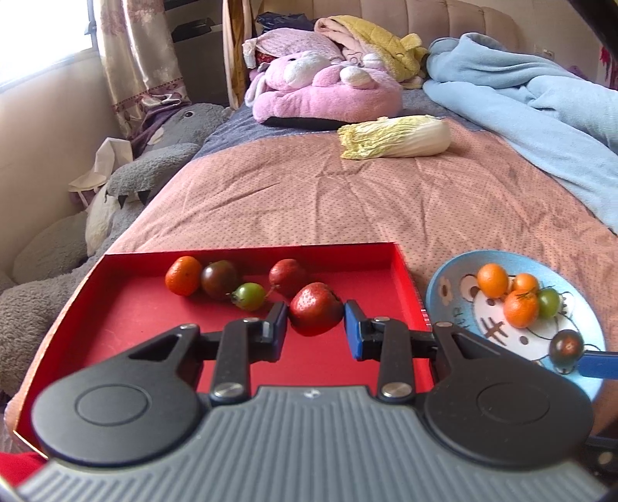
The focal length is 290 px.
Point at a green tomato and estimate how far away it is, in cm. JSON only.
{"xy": [249, 297], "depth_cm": 24.0}
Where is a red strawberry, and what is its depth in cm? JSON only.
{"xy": [315, 307], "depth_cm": 13.8}
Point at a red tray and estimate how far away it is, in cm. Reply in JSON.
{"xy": [251, 253], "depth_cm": 27.9}
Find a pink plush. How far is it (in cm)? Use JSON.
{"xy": [324, 88], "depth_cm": 56.9}
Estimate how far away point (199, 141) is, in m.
1.091
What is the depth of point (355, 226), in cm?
34.8
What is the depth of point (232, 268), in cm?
26.1
